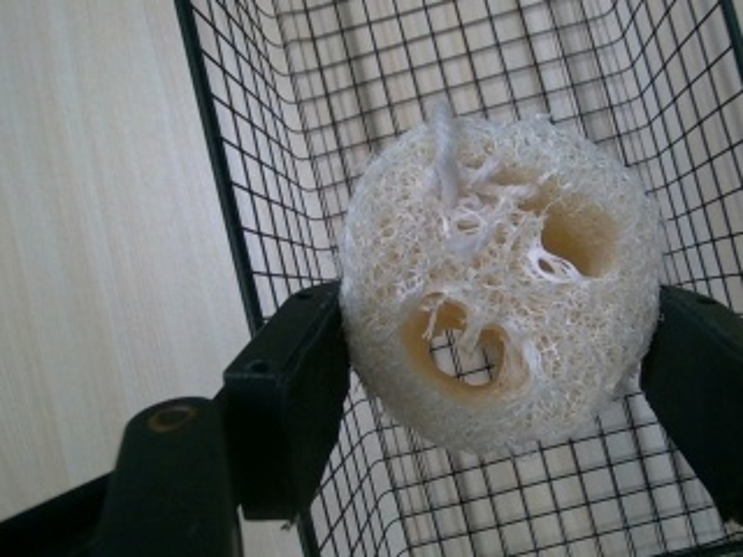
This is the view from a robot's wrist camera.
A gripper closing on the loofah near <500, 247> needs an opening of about 5.4 cm.
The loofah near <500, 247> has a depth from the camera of 8.4 cm.
